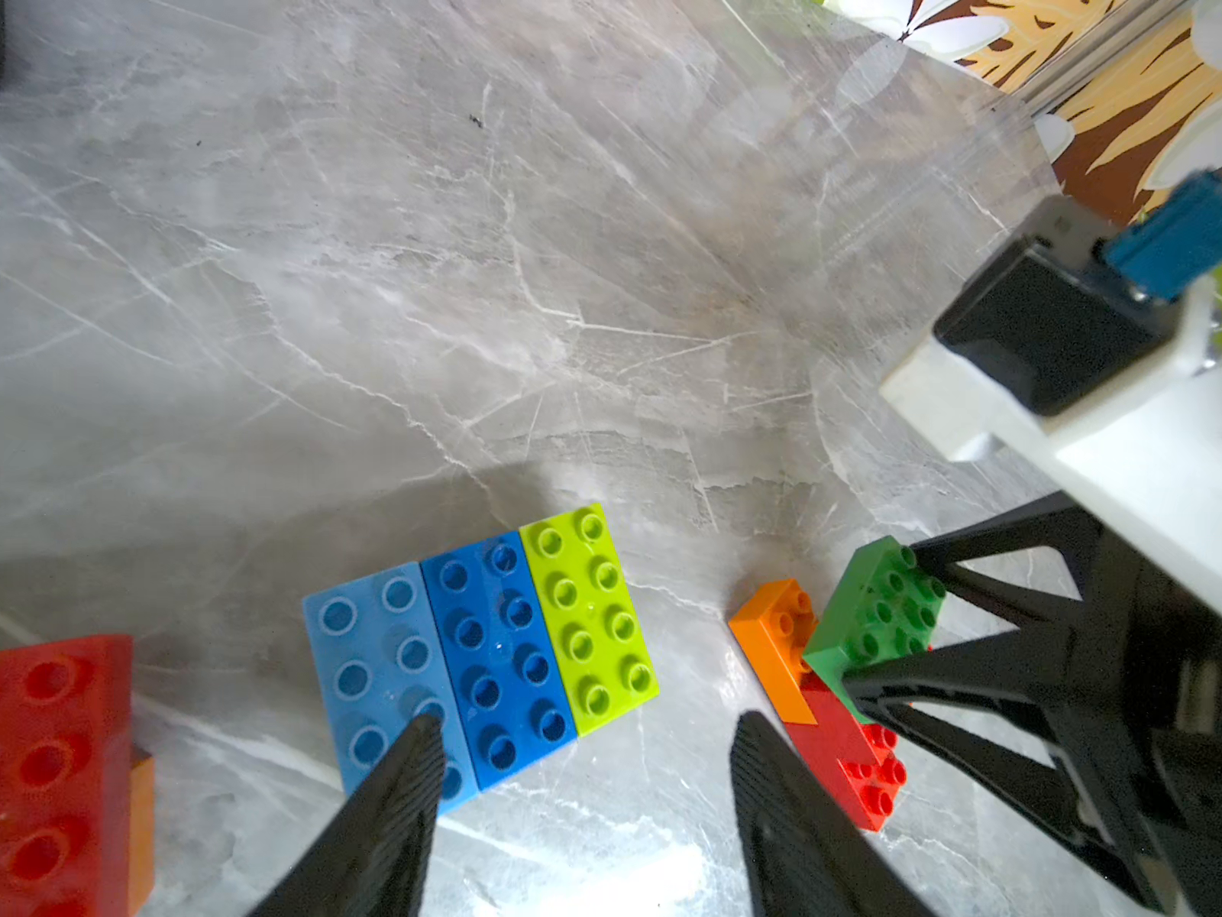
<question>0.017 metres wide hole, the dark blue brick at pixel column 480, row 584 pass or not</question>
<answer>Nope.</answer>
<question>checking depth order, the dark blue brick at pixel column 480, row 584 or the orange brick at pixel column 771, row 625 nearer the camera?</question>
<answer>The dark blue brick.</answer>
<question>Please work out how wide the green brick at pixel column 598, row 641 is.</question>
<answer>0.030 metres.</answer>
